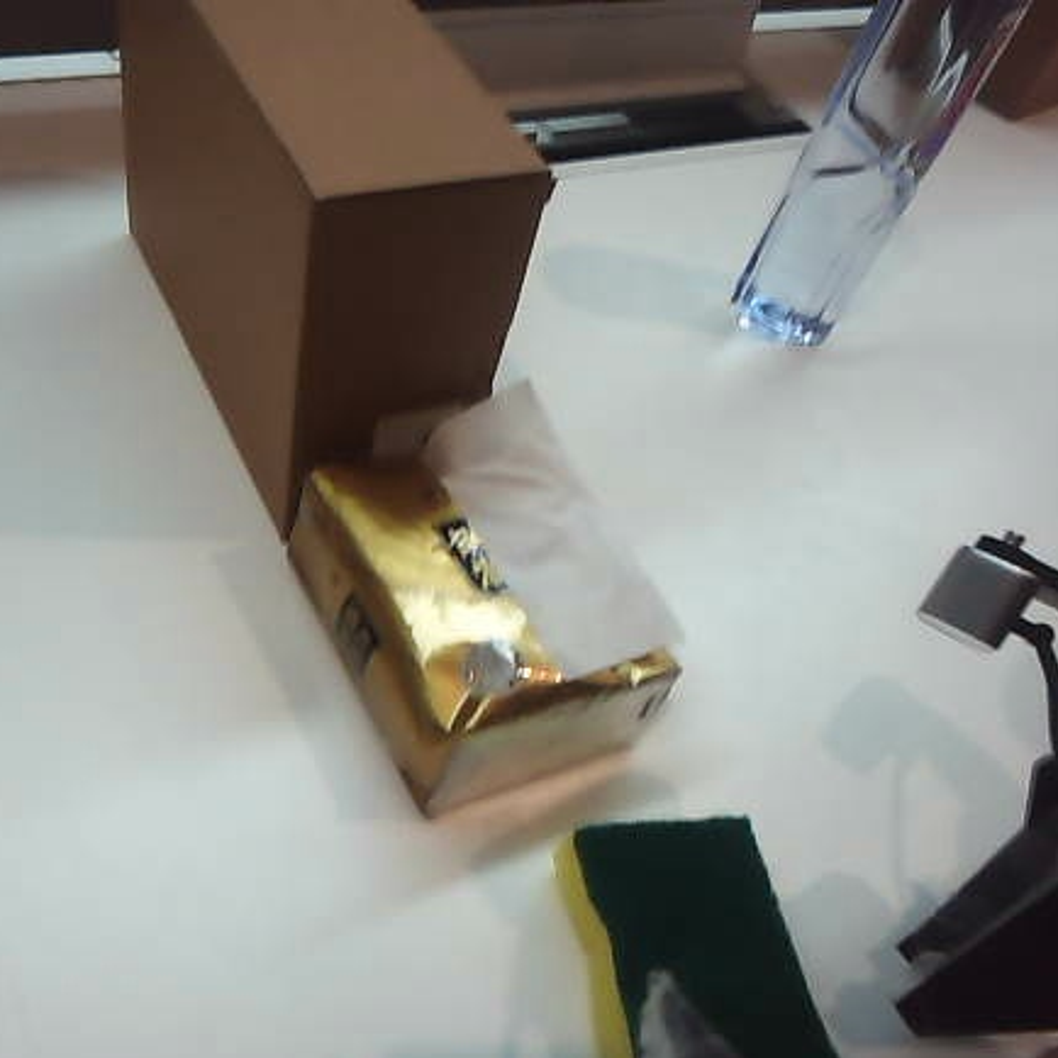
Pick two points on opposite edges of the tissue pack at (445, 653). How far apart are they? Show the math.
Actual size ≈ 15.0 cm
Endpoints: (290, 534), (583, 760)
Apparent size = √((583 − 290)² + (760 − 534)²) = 370 px
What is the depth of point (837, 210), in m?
0.587
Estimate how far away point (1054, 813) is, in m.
0.352
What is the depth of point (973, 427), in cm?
62.6
